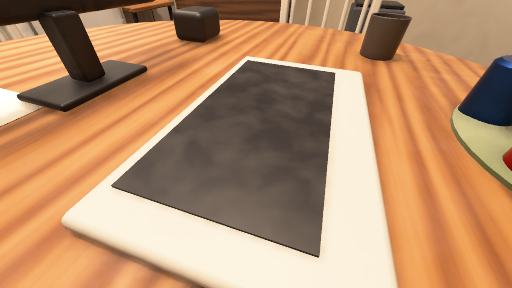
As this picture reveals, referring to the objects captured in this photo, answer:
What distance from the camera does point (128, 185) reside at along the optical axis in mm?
185

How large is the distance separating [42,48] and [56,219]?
601 mm

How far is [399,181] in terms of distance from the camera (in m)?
0.227

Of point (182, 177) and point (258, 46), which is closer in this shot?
point (182, 177)

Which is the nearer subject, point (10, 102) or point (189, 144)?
point (189, 144)

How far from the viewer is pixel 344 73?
0.412 meters

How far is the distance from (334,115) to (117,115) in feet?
1.051

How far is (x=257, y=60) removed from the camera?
454 mm

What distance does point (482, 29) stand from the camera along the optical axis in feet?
7.608

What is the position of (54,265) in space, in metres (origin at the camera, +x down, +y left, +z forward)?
(0.092, 0.152, 0.154)

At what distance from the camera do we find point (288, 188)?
0.617 ft

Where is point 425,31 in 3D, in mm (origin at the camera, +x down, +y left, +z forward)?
(-1363, -2053, 2482)

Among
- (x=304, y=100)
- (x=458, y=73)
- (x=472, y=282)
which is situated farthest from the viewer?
(x=458, y=73)

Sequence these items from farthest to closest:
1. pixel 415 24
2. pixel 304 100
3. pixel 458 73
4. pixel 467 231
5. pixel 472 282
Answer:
1. pixel 415 24
2. pixel 458 73
3. pixel 304 100
4. pixel 467 231
5. pixel 472 282

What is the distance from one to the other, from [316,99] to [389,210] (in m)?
0.183

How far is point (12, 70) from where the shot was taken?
421 millimetres

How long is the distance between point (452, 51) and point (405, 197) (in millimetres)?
3442

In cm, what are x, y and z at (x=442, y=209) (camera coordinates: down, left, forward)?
(6.4, -18.3, 20.1)

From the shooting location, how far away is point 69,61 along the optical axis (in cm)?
33.5

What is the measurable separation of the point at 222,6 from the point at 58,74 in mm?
2710

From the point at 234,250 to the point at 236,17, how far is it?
3012mm

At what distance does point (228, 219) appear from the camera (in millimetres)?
163

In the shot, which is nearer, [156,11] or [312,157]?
[312,157]
